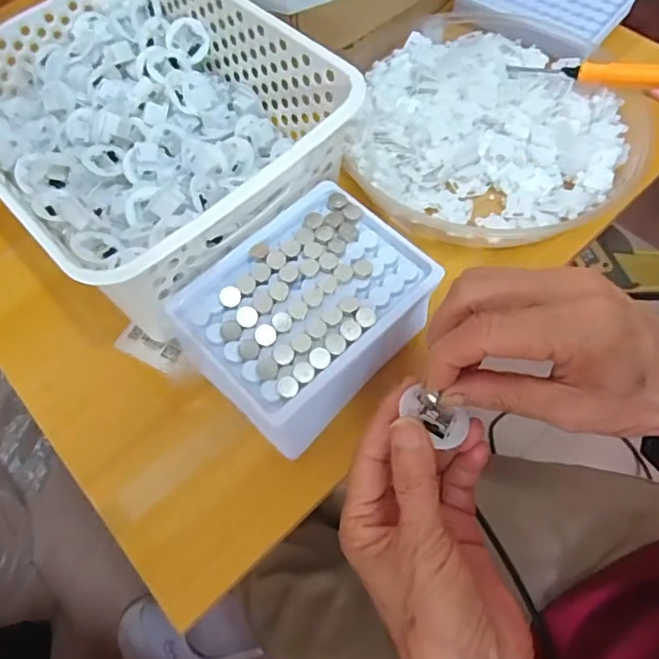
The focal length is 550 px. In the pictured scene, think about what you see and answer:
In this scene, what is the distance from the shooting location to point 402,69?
1.536 feet

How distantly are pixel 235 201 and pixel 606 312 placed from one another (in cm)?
18.4

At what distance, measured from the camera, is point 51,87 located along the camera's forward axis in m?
0.417

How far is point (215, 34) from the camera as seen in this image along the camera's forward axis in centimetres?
40.9

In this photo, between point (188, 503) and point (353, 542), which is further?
point (188, 503)

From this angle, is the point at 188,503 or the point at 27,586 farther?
the point at 27,586

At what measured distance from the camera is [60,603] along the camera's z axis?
2.467 ft

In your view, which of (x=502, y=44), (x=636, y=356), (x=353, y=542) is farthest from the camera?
(x=502, y=44)

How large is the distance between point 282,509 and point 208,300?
0.134 metres

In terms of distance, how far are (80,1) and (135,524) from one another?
0.419 metres

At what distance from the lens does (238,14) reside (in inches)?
14.88

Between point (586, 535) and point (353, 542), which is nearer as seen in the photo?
point (353, 542)

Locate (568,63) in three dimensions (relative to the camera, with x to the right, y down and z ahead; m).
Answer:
(0.195, -0.219, 0.466)

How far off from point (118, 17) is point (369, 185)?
0.254 meters

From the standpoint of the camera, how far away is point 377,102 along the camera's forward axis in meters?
0.450

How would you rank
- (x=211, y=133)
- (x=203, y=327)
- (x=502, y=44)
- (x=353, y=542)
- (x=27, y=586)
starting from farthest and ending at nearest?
1. (x=27, y=586)
2. (x=502, y=44)
3. (x=211, y=133)
4. (x=203, y=327)
5. (x=353, y=542)

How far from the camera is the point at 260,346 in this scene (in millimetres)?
298

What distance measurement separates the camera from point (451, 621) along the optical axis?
0.725 feet

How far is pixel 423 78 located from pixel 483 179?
10.6cm

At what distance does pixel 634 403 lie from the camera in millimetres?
231

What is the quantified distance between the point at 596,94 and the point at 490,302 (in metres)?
0.305

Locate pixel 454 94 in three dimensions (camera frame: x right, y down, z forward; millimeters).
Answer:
(99, -188, 447)

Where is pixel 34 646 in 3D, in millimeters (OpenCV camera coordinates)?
(-297, 318, 545)
